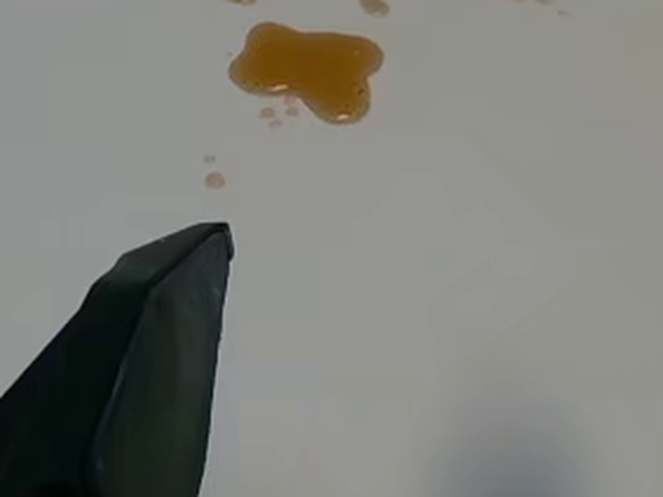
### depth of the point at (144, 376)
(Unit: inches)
3.8 inches

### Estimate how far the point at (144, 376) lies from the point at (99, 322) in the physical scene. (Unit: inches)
0.3 inches

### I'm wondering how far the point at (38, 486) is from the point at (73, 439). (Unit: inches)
0.2 inches

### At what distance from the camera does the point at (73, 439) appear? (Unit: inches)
3.3 inches

